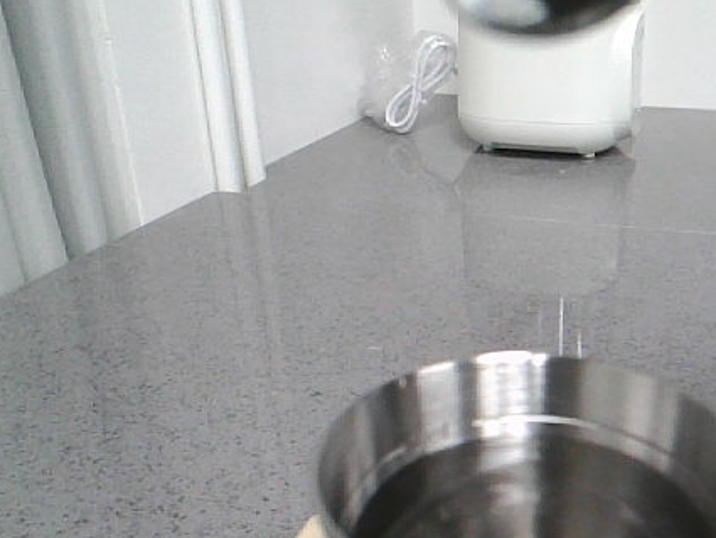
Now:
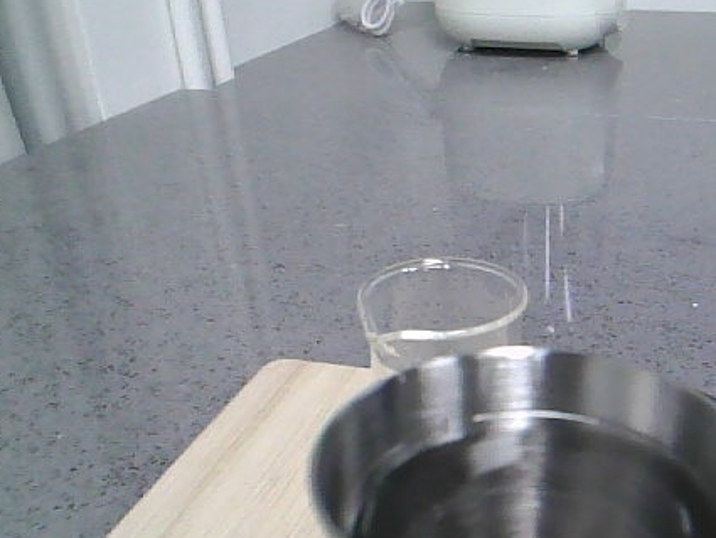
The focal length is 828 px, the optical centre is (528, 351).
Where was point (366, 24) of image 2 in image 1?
[390, 122]
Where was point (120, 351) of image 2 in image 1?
[168, 490]
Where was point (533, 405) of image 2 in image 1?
moved
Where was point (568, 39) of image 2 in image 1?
[583, 143]
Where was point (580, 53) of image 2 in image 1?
[595, 155]
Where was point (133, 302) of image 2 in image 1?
[179, 433]
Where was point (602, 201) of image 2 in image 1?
[623, 324]
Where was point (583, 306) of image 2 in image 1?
hidden
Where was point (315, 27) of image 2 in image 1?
[341, 123]
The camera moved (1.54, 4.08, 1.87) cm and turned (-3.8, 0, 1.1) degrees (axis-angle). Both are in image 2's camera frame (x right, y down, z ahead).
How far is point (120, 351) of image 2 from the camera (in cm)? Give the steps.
Same point in image 1: (168, 490)
Lens distortion: small
Corrected for the turn = (168, 490) rotated by (3.8, 0, -1.1) degrees = (173, 441)
Parallax in y = 441 − 351 = 90 px
Pixels from centre = 441 − 351 = 90 px
Depth = (focal length × move down − pixels from centre × move ahead) ÷ parallax = (828 × 4.08 − 90 × 1.87) ÷ 90 = (3378.24 − 168.3) ÷ 90 = 3209.94 ÷ 90 = 35.7 cm
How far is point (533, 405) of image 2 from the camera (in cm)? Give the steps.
Same point in image 1: it moved, so can't triangulate
Estimated depth ≈ 10.8 cm
